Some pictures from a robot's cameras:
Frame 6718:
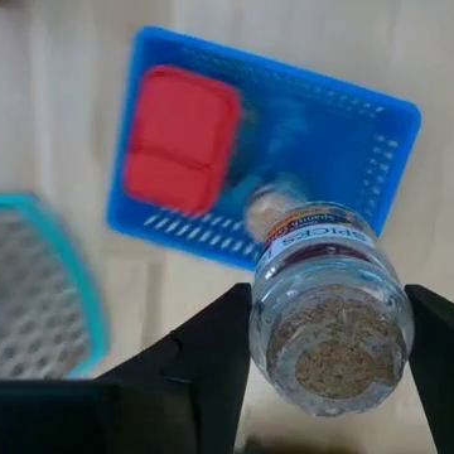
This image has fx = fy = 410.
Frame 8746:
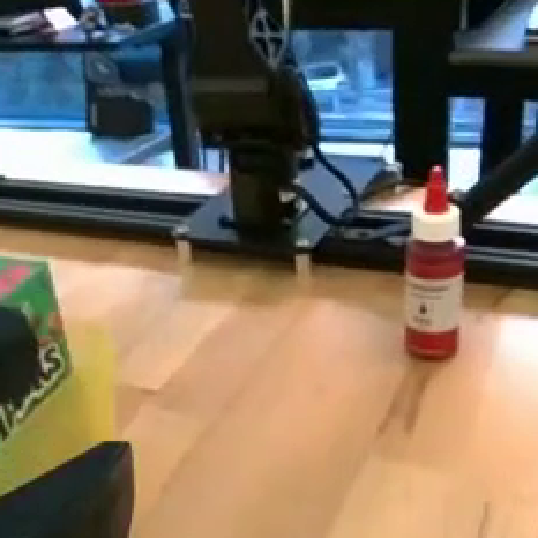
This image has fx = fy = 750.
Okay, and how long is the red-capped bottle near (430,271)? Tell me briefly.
12.0 centimeters or so.
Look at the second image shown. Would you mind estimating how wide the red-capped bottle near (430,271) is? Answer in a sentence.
I'd estimate 3.5 centimeters.
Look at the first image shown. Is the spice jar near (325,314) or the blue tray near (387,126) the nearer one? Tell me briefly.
Should be the spice jar.
